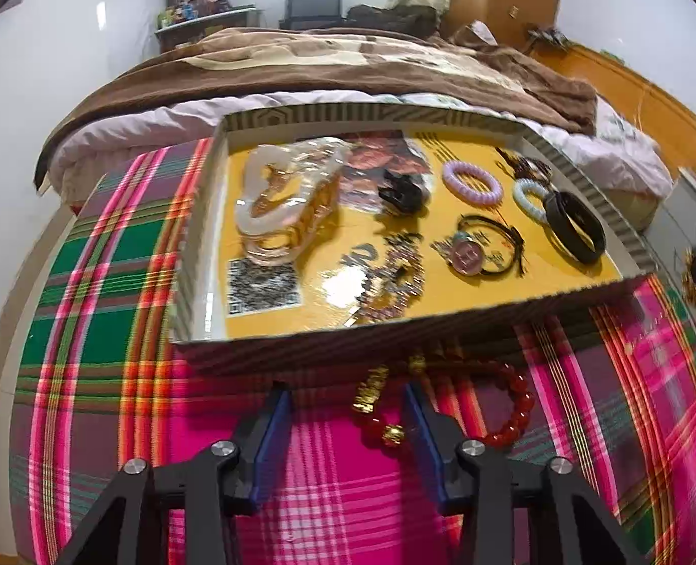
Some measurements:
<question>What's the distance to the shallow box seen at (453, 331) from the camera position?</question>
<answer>130 mm</answer>
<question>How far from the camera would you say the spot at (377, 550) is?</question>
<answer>84 mm</answer>
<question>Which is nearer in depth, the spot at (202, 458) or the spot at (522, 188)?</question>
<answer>The spot at (202, 458)</answer>
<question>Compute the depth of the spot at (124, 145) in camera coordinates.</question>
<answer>433 mm</answer>
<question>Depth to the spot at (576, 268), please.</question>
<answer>184 mm</answer>
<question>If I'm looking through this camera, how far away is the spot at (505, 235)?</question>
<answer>193 mm</answer>
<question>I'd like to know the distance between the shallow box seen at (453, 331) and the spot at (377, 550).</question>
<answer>100 mm</answer>
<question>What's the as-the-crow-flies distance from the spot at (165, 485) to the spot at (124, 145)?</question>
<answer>622 mm</answer>
